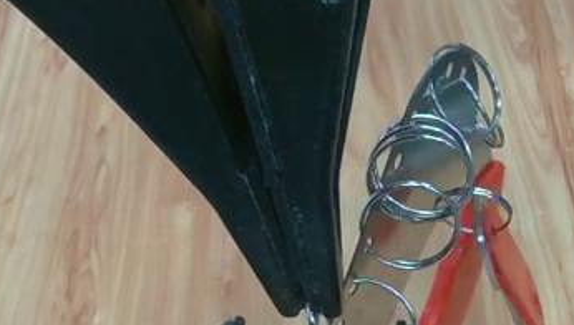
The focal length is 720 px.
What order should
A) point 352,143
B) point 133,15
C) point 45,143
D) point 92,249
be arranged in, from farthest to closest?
point 45,143 → point 92,249 → point 352,143 → point 133,15

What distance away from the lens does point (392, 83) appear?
0.443m

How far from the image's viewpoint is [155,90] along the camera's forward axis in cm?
10.3

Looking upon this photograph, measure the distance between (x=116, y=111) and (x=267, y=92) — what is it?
44.8 centimetres

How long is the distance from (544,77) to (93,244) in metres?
0.296

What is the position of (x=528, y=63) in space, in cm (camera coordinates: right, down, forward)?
(13.8, -5.6, 41.1)

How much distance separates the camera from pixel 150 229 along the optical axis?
17.99 inches

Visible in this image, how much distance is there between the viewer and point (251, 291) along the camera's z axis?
1.312ft

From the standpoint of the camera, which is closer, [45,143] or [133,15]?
[133,15]

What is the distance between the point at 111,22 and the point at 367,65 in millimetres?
376

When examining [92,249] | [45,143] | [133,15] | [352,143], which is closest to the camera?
[133,15]

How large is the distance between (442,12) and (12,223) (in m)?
0.325

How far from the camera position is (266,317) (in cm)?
38.7

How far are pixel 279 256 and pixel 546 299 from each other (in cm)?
24.0

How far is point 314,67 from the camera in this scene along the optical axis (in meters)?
0.102

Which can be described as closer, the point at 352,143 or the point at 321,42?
the point at 321,42

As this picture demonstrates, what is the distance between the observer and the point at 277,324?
381mm

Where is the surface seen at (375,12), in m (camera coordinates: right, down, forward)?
(0.059, -0.097, 0.483)

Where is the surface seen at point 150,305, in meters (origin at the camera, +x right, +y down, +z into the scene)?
(-0.081, 0.085, 0.423)

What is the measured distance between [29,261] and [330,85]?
0.428 meters

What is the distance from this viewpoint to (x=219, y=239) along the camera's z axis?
1.412 feet

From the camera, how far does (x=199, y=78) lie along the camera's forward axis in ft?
0.337
